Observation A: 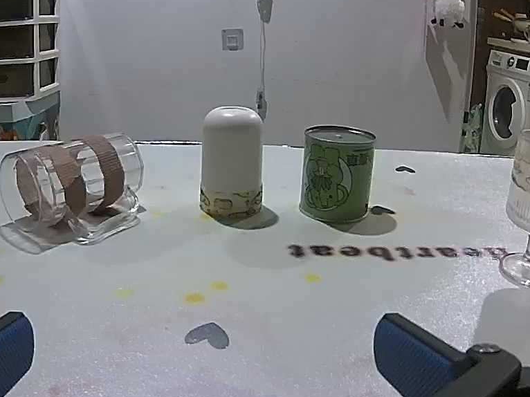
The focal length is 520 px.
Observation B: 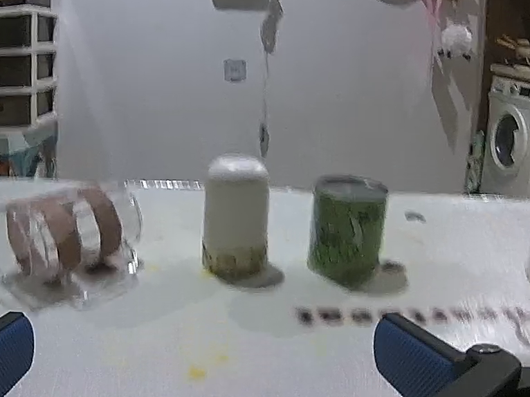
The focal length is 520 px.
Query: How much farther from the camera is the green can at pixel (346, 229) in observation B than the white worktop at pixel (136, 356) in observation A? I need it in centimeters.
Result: 15.0
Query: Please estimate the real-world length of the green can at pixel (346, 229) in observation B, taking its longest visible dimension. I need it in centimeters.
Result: 10.6
